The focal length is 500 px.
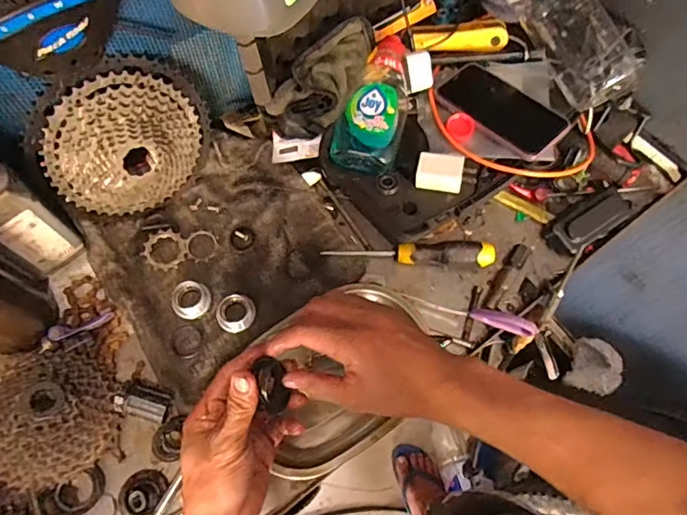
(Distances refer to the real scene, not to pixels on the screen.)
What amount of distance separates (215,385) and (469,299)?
0.313 metres

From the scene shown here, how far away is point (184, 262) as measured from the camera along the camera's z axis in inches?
23.70

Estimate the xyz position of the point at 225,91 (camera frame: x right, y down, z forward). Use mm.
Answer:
(-146, -204, 619)

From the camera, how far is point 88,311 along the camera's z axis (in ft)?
1.875

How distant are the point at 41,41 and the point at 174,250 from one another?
268 mm

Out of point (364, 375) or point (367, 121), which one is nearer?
point (364, 375)

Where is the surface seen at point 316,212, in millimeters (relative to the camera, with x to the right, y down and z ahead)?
(-34, -57, 627)

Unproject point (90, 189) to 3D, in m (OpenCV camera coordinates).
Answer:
(-0.271, -0.073, 0.539)

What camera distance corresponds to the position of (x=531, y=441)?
1.207 ft

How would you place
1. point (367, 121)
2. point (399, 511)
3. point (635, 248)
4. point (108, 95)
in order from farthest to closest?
point (399, 511)
point (635, 248)
point (367, 121)
point (108, 95)

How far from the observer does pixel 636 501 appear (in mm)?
348

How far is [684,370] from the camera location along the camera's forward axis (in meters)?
0.880

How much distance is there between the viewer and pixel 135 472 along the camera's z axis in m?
0.508

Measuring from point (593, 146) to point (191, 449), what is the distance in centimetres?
57.4

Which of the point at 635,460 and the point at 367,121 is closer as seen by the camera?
the point at 635,460

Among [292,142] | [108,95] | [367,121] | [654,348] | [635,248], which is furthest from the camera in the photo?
[654,348]

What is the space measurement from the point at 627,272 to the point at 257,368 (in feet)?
2.294

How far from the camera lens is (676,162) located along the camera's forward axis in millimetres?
660

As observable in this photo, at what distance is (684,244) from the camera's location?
2.399ft

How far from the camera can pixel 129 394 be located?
20.11 inches

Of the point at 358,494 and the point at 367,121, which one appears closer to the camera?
the point at 367,121

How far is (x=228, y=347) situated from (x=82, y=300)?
176mm

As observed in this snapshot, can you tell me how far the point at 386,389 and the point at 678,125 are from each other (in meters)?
0.537
